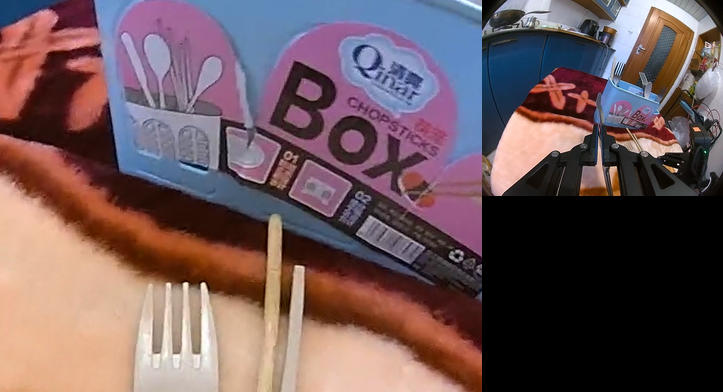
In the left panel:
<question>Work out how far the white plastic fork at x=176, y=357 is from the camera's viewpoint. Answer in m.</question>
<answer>Looks like 0.13m.</answer>
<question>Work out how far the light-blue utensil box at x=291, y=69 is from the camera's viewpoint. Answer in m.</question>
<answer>Looks like 0.14m.</answer>
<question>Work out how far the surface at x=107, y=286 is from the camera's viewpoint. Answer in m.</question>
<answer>Looks like 0.15m.</answer>
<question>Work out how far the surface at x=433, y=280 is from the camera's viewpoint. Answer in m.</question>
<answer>Looks like 0.17m.</answer>
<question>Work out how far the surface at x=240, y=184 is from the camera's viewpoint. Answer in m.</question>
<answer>Looks like 0.18m.</answer>
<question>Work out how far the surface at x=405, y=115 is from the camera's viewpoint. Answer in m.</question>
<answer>Looks like 0.14m.</answer>
